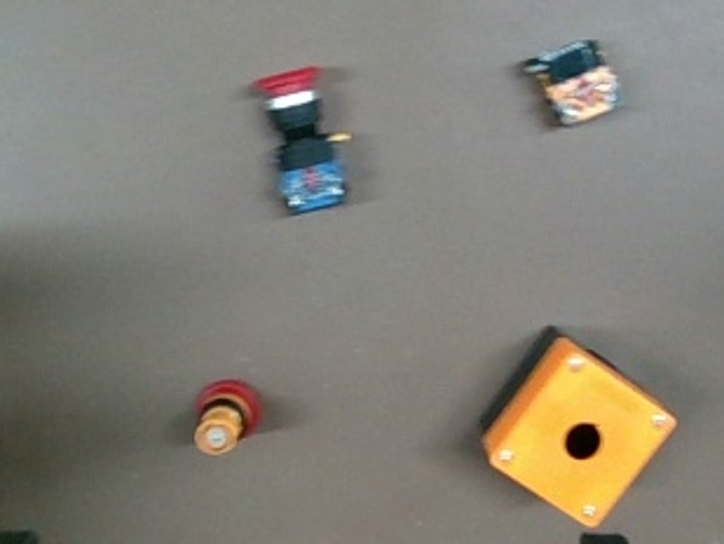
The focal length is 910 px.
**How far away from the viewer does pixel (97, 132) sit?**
526 mm

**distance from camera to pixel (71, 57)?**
518 mm

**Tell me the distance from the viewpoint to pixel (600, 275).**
538 mm

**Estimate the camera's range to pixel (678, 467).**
561 mm

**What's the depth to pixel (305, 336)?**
548 mm

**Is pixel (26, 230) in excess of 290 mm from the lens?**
yes

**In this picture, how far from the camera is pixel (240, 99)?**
521 mm

